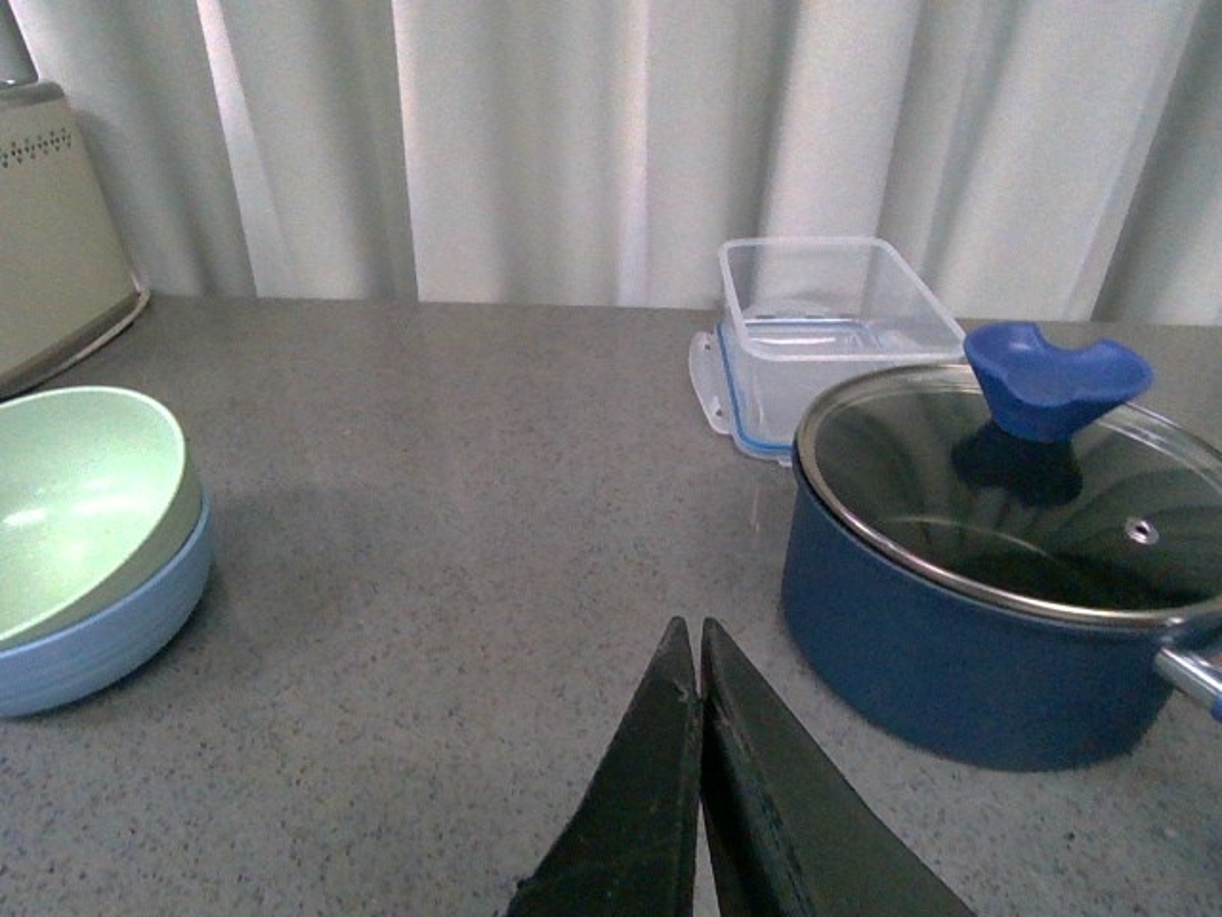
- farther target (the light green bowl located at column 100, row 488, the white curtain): The white curtain.
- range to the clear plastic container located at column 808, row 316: 25.2 inches.
